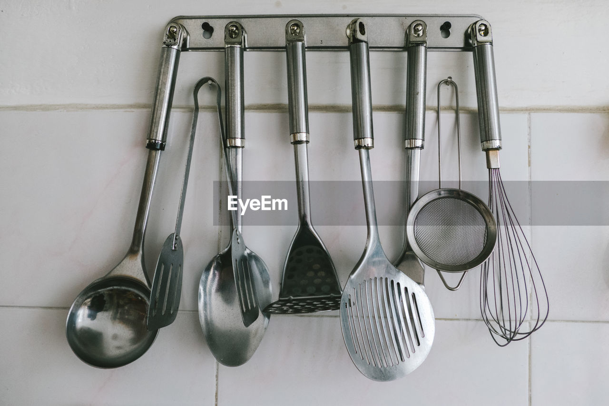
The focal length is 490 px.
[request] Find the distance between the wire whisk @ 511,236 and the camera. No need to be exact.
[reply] 49 cm
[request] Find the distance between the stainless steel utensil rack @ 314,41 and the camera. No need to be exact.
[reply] 49 cm
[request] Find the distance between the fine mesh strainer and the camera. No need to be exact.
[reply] 47 cm
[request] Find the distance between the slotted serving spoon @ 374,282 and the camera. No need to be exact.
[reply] 46 cm
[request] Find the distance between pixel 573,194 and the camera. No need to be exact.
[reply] 49 cm
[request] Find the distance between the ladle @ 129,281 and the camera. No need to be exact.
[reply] 48 cm
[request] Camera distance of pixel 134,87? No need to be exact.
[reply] 50 cm
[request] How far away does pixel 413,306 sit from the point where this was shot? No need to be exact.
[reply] 46 cm
